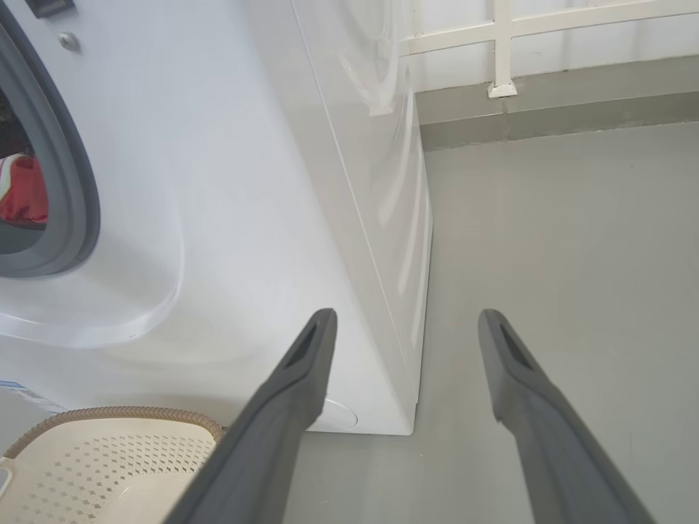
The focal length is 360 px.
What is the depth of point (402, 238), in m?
0.38
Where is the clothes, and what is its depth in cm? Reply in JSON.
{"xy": [21, 193], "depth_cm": 29.6}
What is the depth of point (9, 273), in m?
0.29
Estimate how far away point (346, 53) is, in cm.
22.5
